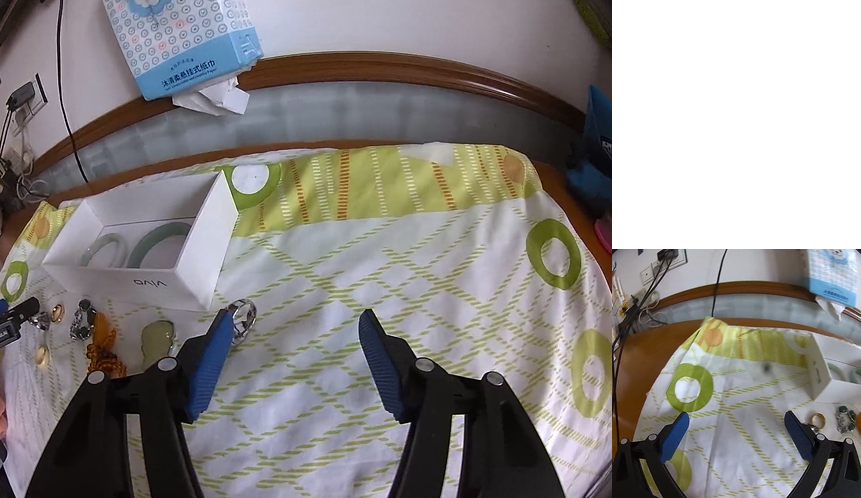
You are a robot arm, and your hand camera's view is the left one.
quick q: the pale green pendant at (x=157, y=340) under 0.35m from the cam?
Yes
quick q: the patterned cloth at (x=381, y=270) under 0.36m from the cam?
Yes
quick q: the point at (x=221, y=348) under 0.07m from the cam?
No
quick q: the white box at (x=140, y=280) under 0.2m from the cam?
Yes
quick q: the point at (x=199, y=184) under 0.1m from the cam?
No
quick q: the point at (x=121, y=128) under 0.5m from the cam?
Yes
